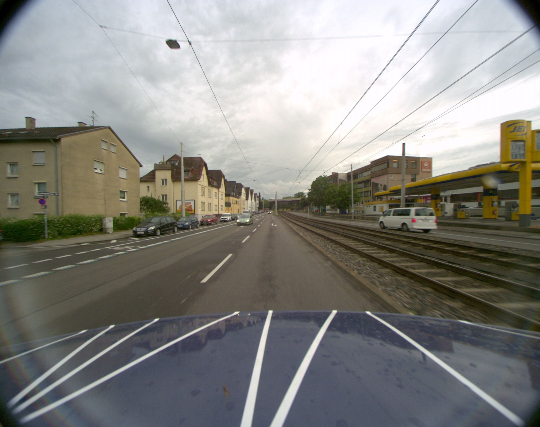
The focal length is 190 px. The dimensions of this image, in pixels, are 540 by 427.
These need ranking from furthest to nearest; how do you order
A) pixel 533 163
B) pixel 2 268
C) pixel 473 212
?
pixel 473 212, pixel 533 163, pixel 2 268

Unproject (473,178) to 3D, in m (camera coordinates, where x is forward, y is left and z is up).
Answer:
(19.53, -20.82, 3.86)

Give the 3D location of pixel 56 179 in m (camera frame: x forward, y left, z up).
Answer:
(16.37, 18.54, 3.12)

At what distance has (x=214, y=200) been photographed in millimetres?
46883

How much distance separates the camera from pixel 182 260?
23.8 feet

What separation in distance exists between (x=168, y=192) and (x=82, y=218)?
24039 mm

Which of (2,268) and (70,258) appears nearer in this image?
(2,268)

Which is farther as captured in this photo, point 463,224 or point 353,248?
point 463,224

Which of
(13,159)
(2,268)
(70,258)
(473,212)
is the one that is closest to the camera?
(2,268)

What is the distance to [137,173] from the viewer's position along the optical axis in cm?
2497

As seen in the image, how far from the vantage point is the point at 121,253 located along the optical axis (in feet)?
29.3

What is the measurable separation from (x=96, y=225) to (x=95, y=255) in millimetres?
9767

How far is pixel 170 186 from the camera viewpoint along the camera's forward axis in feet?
123

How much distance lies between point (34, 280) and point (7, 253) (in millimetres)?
8500

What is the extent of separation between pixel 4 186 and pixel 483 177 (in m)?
44.4

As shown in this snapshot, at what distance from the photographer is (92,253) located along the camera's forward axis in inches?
351

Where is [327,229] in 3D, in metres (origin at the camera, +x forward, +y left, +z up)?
(18.23, -5.45, -1.36)

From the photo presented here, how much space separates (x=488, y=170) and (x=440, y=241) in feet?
49.9

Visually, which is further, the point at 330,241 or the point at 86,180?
the point at 86,180

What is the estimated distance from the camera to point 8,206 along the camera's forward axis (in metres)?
16.7

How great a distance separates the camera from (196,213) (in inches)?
1495

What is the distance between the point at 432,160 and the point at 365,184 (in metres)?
18.2

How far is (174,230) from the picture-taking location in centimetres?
1767
